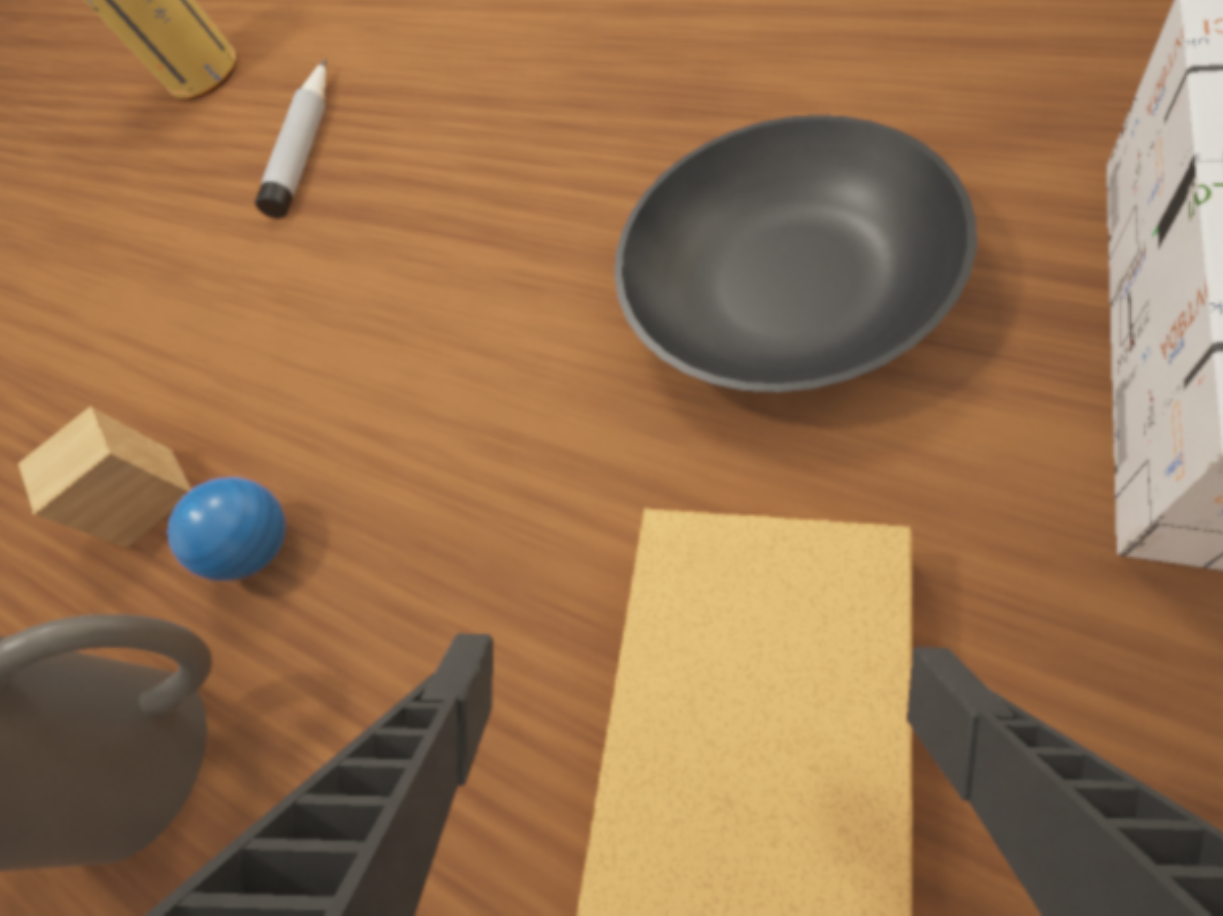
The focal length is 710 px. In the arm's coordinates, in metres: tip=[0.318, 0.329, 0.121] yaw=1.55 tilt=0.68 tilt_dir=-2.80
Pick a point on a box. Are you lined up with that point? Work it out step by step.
Box: pixel (758, 724)
Going straight down, the gripper lands at: (750, 723)
Error right in the image: about 0.003 m
Error up in the image: about 0.000 m
Image right, in the arm's axes = (cos(yaw), sin(yaw)) = (cos(1.55), sin(1.55)) = (0.021, 1.000)
Image up, in the arm's axes = (-sin(yaw), cos(yaw)) = (-1.000, 0.021)
Move = error right * image right + error up * image up = 0.003 * (0.021, 1.000) + 0.000 * (-1.000, 0.021) = (0.000, 0.003) m
Goal = tip + move = (0.318, 0.329) + (0.000, 0.003) = (0.318, 0.332) m
Distance to move = sqrt(0.000^2 + 0.003^2) = 0.003 m
Lined up (within 0.02 m)? 0.003 < 0.02, so yes
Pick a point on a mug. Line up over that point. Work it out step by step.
Mug: pixel (84, 740)
Going straight down, the gripper lands at: (750, 723)
Error right in the image: about -0.204 m
Error up in the image: about -0.008 m
Image right, in the arm's axes = (cos(yaw), sin(yaw)) = (cos(1.55), sin(1.55)) = (0.021, 1.000)
Image up, in the arm's axes = (-sin(yaw), cos(yaw)) = (-1.000, 0.021)
Move = error right * image right + error up * image up = -0.204 * (0.021, 1.000) + (-0.008) * (-1.000, 0.021) = (0.004, -0.204) m
Goal = tip + move = (0.318, 0.329) + (0.004, -0.204) = (0.322, 0.125) m
Distance to move = sqrt(0.004^2 + (-0.204)^2) = 0.204 m
Lined up already (within 0.02 m)? 0.204 >= 0.02, so no
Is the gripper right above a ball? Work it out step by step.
Ball: pixel (226, 529)
Going straight down, the gripper lands at: (750, 723)
Error right in the image: about -0.189 m
Error up in the image: about 0.065 m
Image right, in the arm's axes = (cos(yaw), sin(yaw)) = (cos(1.55), sin(1.55)) = (0.021, 1.000)
Image up, in the arm's axes = (-sin(yaw), cos(yaw)) = (-1.000, 0.021)
Move = error right * image right + error up * image up = -0.189 * (0.021, 1.000) + 0.065 * (-1.000, 0.021) = (-0.069, -0.188) m
Goal = tip + move = (0.318, 0.329) + (-0.069, -0.188) = (0.249, 0.141) m
Distance to move = sqrt((-0.069)^2 + (-0.188)^2) = 0.200 m
Lined up (within 0.02 m)? 0.200 >= 0.02, so no
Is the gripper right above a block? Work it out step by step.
Block: pixel (104, 480)
Going straight down, the gripper lands at: (750, 723)
Error right in the image: about -0.258 m
Error up in the image: about 0.091 m
Image right, in the arm's axes = (cos(yaw), sin(yaw)) = (cos(1.55), sin(1.55)) = (0.021, 1.000)
Image up, in the arm's axes = (-sin(yaw), cos(yaw)) = (-1.000, 0.021)
Move = error right * image right + error up * image up = -0.258 * (0.021, 1.000) + 0.091 * (-1.000, 0.021) = (-0.096, -0.256) m
Goal = tip + move = (0.318, 0.329) + (-0.096, -0.256) = (0.222, 0.073) m
Distance to move = sqrt((-0.096)^2 + (-0.256)^2) = 0.273 m
Lined up (within 0.02 m)? 0.273 >= 0.02, so no
